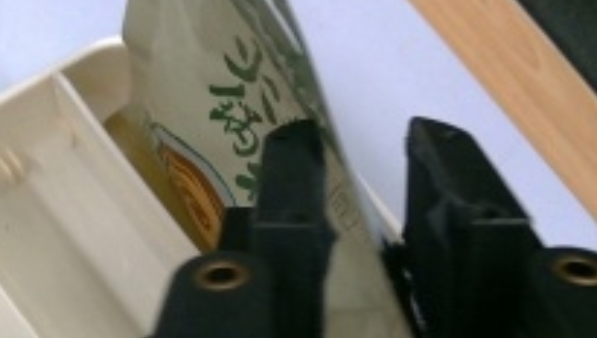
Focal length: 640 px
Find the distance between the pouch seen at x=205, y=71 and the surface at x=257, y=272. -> 10.8 cm.
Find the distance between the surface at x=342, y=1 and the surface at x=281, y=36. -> 20.8 cm.
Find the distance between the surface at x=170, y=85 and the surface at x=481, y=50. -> 21.1 cm.
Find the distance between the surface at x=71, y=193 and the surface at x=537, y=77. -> 25.4 cm.
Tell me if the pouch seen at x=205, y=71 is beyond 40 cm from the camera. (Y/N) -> N.
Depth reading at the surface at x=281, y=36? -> 11.2 cm.
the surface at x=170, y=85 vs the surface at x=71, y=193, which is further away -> The surface at x=71, y=193.
